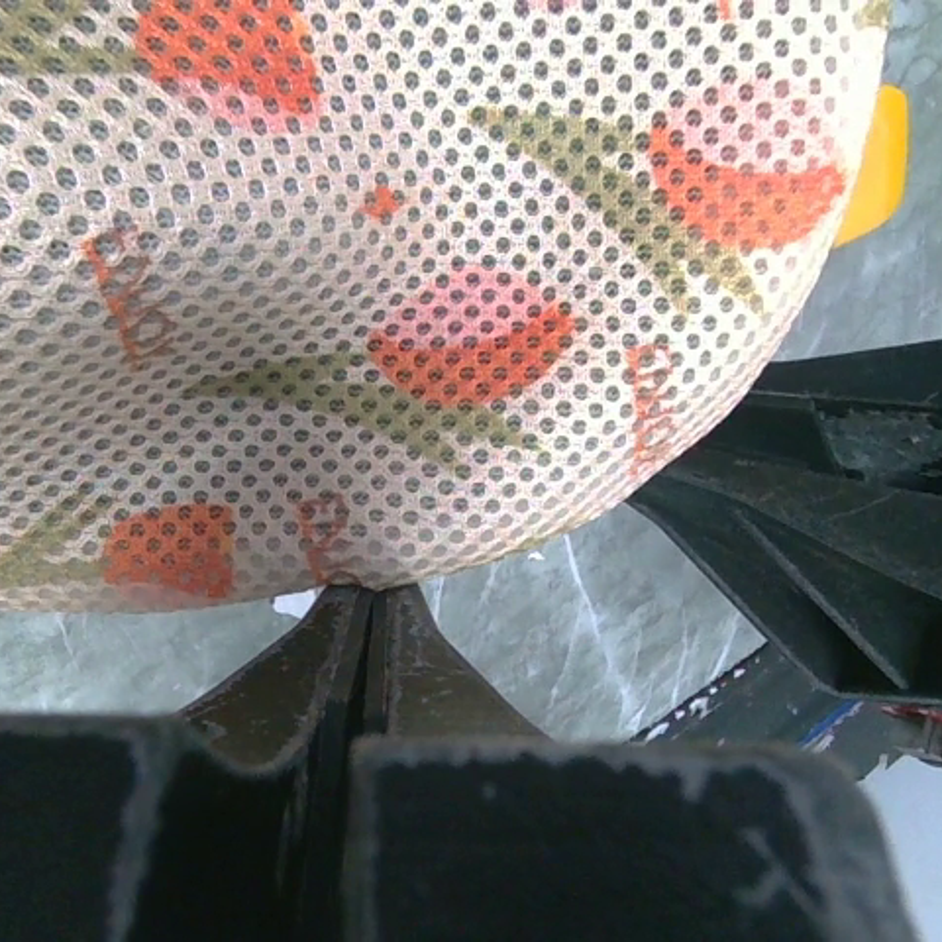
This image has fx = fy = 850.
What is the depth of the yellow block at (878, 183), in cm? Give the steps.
Real size ≈ 4.1 cm
Edges: (864, 233), (904, 96)
Size in the image = √((904 - 864)² + (233 - 96)²) = 143 px
Depth = focal length × real size / size in the image = 850 × 4.1 / 143 = 24.4 cm
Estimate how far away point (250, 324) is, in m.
0.114
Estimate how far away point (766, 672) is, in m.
0.328
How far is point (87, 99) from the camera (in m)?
0.093
